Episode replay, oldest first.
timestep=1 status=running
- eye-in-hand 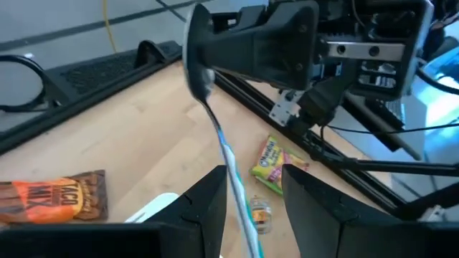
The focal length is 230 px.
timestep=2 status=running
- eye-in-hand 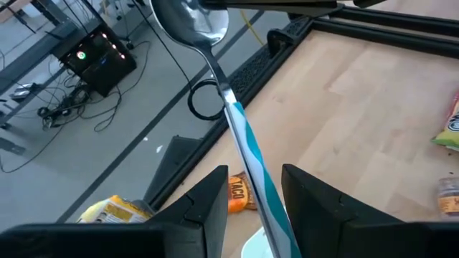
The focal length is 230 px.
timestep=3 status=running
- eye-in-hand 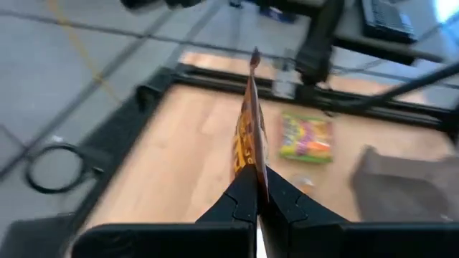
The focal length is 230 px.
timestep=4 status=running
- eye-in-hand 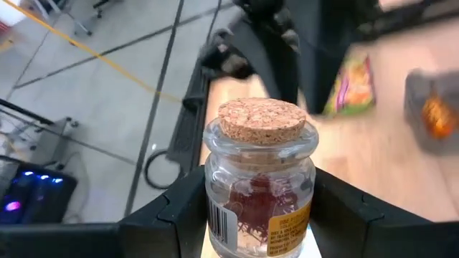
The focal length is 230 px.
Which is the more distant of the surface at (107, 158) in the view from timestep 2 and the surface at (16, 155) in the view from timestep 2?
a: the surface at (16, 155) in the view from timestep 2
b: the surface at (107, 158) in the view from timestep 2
a
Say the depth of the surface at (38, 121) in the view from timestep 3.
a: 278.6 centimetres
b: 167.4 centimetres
b
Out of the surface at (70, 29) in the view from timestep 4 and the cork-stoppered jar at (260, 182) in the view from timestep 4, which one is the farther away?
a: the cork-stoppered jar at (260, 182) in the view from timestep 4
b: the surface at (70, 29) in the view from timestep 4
b
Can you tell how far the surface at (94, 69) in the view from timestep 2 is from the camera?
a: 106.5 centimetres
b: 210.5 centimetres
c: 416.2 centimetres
b
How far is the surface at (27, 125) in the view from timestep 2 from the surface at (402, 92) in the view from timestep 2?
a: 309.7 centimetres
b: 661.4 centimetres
a
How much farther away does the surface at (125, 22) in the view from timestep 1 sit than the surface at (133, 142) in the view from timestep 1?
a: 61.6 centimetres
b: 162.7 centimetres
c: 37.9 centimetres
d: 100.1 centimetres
b
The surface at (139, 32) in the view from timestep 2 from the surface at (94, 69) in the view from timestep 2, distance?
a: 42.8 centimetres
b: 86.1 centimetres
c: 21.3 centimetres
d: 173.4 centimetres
b
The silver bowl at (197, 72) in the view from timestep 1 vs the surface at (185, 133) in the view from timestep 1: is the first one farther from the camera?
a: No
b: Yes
a
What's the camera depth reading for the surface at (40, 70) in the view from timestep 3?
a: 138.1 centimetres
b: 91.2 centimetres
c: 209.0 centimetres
c
